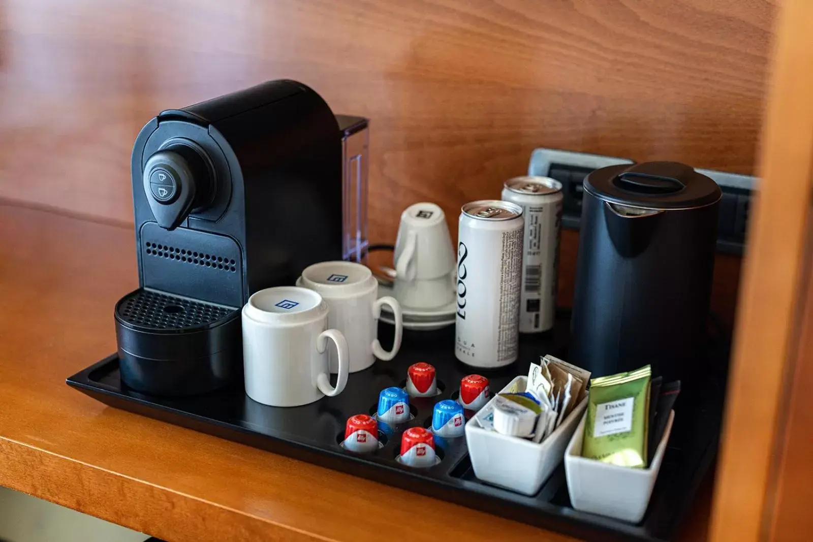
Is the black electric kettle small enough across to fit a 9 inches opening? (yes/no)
Yes

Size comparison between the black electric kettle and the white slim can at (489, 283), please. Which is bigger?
The black electric kettle is the bigger object.

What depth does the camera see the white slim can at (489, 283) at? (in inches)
Depth: 49.3 inches.

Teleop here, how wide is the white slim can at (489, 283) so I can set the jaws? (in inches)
About 2.2 inches, judging by the image.

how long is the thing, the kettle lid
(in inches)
I'd guess 4.7 inches.

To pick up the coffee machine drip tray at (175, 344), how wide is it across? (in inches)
Probably around 4.4 inches.

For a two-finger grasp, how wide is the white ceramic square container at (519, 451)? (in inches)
Somewhere near 3.3 inches.

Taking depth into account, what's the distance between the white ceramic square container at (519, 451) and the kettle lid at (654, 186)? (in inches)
approx 10.4 inches

